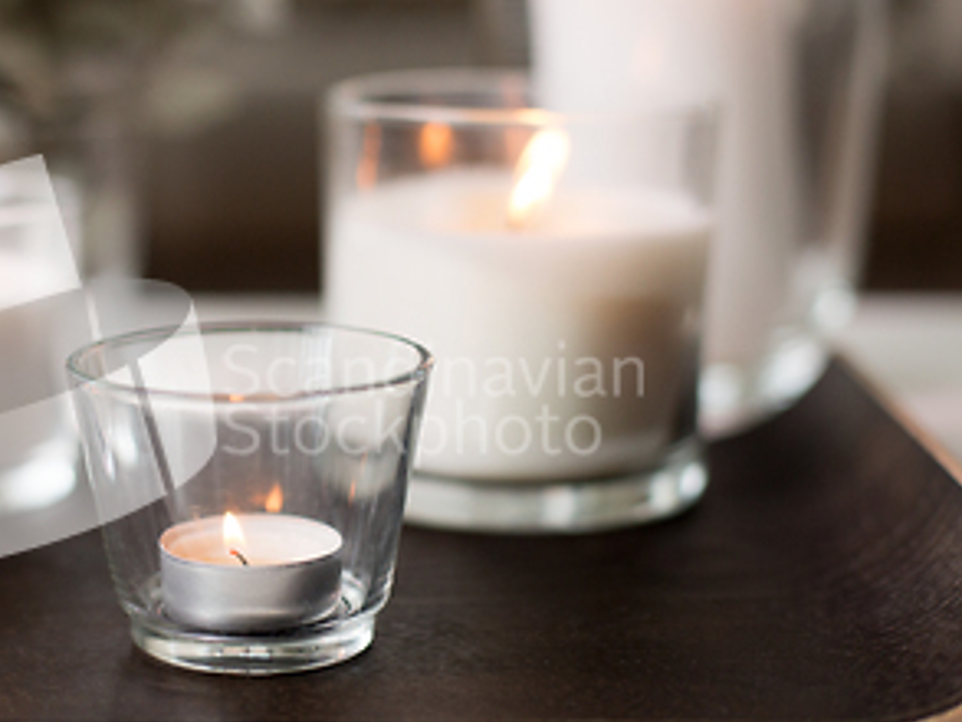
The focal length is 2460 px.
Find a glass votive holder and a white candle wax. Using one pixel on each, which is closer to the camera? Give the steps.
Glass votive holder: pixel (530, 290), depth ~ 61.2 cm
White candle wax: pixel (687, 57), depth ~ 69.1 cm
Comparison: 61.2 < 69.1
Closer: glass votive holder
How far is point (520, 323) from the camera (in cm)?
61.3
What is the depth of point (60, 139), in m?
0.814
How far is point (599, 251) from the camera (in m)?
0.611
